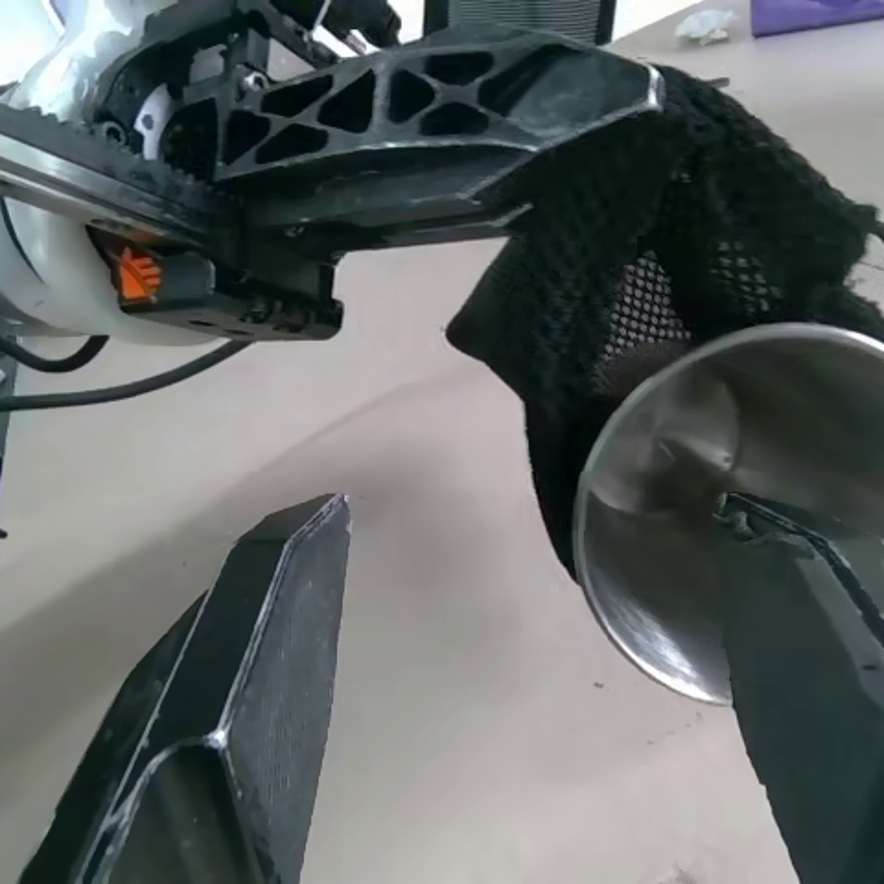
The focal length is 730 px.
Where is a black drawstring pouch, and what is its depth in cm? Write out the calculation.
Pixel: (680, 203)
Edge pixels: (512, 388), (824, 178)
Apparent size = √((824 - 512)² + (388 - 178)²) = 376 px
Physical size ≈ 5.4 cm
Depth = focal length × physical size / apparent size = 730 × 5.4 / 376 = 10.5 cm
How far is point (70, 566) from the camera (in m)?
0.308
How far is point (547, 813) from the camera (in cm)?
17.2
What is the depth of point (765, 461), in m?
0.138
